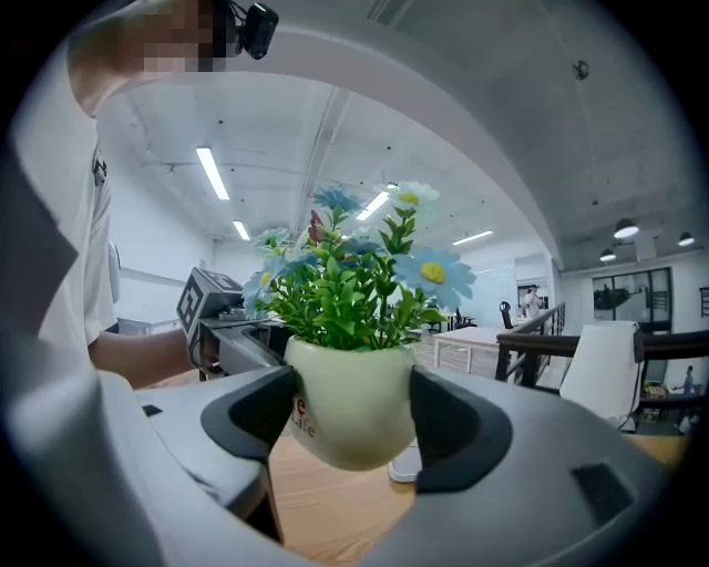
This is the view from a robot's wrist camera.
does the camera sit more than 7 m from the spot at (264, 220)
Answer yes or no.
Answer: No
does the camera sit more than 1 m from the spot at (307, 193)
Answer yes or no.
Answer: Yes
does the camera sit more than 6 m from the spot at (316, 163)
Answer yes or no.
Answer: No
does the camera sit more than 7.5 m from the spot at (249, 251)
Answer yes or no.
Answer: No
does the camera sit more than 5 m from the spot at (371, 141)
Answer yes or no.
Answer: No
